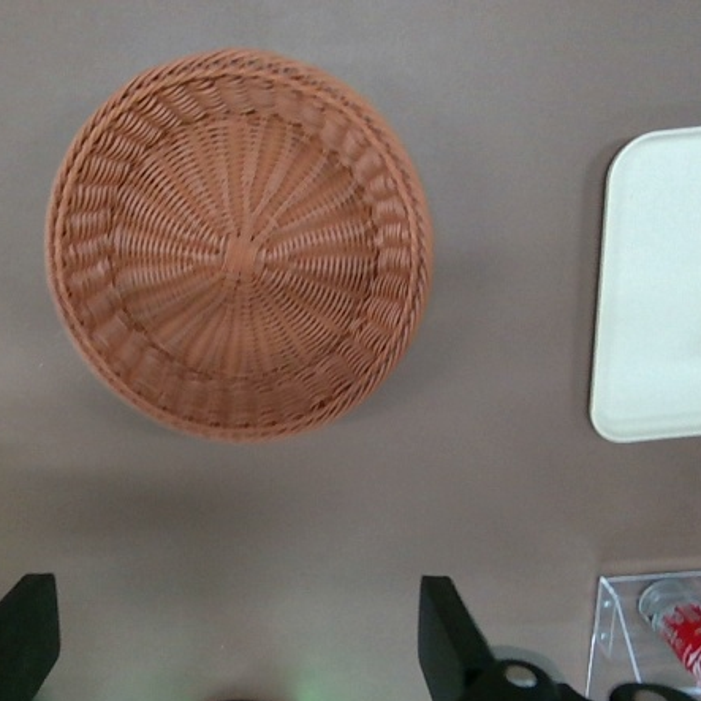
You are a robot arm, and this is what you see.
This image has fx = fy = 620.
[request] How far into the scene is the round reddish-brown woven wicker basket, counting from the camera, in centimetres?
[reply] 49.7 centimetres.
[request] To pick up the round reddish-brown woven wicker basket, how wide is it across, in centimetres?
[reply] 28.5 centimetres.
